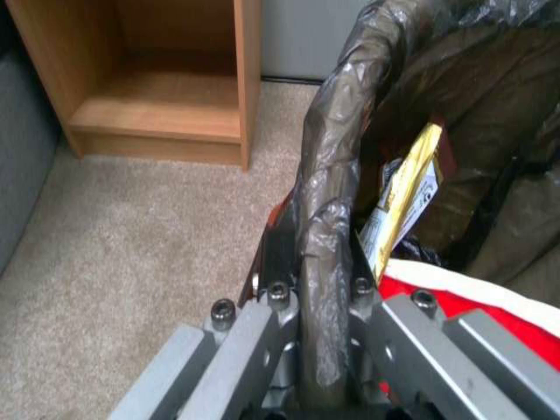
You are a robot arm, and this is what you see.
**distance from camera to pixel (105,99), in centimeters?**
69 centimeters.

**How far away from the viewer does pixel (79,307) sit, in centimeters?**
48 centimeters.

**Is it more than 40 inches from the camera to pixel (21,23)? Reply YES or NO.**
NO.

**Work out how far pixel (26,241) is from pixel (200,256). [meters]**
0.33 meters.

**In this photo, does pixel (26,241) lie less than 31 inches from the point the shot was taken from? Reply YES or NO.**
YES.

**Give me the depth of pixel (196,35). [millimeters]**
832 millimeters.

